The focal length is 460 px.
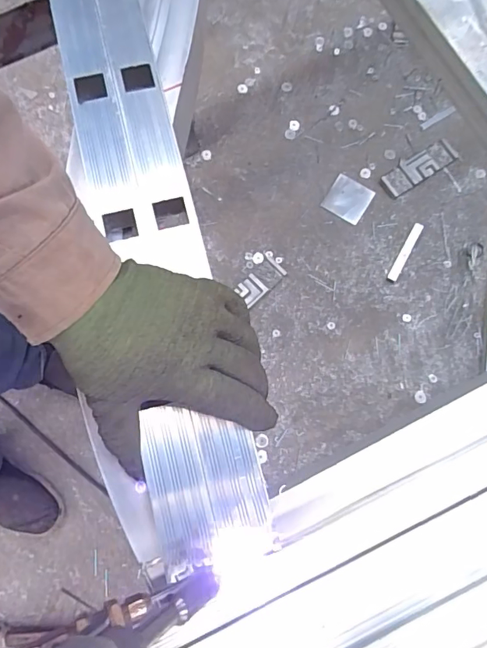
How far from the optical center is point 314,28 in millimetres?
1251

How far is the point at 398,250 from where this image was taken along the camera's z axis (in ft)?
3.543

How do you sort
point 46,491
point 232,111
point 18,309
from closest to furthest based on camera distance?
1. point 18,309
2. point 46,491
3. point 232,111

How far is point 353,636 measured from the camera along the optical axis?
0.297 meters

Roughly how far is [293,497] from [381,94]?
118.1 cm

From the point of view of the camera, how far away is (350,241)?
1.097 meters

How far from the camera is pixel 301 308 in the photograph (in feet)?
3.434

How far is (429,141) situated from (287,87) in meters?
0.392

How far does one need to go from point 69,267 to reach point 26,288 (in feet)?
0.089

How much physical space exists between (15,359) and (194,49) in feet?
3.090

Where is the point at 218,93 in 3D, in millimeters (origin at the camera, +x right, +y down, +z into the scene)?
(-65, -607, 1203)

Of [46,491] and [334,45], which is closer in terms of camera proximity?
[46,491]

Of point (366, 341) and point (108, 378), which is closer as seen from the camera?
point (108, 378)

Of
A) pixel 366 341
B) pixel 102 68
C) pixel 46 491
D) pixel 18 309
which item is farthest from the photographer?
pixel 366 341

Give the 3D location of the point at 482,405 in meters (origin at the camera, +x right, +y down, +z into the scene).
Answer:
(0.188, 0.064, 0.359)

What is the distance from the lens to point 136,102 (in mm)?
402

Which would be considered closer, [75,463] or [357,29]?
[75,463]

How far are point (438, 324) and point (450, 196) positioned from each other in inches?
13.12

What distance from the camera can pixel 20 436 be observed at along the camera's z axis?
980 mm

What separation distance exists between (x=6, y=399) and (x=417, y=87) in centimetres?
126.2

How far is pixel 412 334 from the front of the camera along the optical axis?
1038 mm

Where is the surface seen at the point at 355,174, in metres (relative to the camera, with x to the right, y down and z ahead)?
(0.280, -0.373, 1.141)

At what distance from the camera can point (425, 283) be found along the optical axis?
106.3cm
